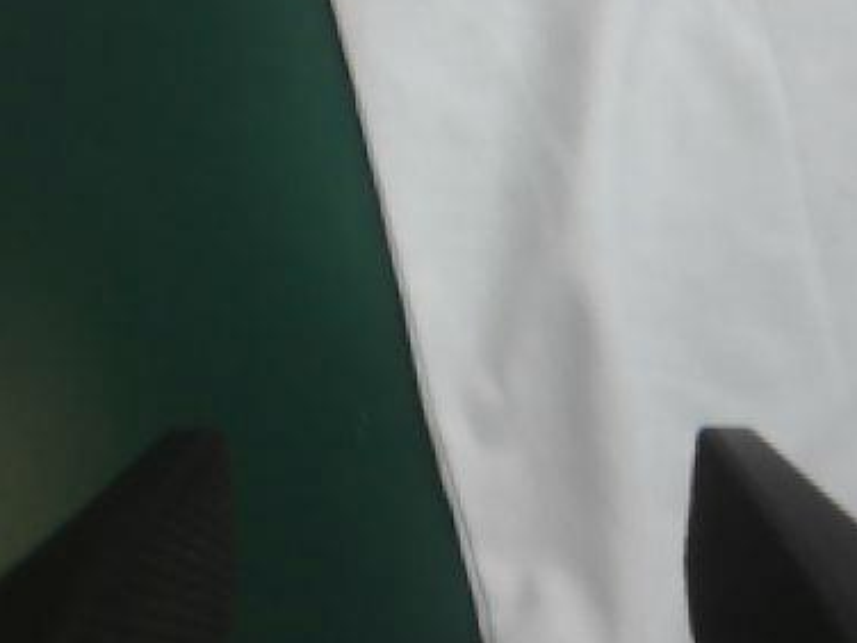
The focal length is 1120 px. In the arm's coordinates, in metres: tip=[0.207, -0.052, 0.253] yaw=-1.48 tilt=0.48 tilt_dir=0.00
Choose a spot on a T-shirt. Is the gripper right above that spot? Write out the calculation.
T-shirt: pixel (812, 133)
Spot straight below the gripper: (436, 408)
Gap right in the image ≈ 0.105 m
Gap up in the image ≈ 0.071 m
Image right, in the arm's axes = (cos(yaw), sin(yaw)) = (cos(-1.48), sin(-1.48)) = (0.091, -0.996)
Image up, in the arm's axes = (-sin(yaw), cos(yaw)) = (0.996, 0.091)
Move = gap right · image right + gap up · image up = 0.105 · (0.091, -0.996) + 0.071 · (0.996, 0.091) = (0.080, -0.098) m
New position = tip + move = (0.207, -0.052) + (0.080, -0.098) = (0.287, -0.150) m
Length of the move = √(0.080² + (-0.098)²) = 0.127 m
Lined up (within 0.02 m)? 0.127 ≥ 0.02, so no
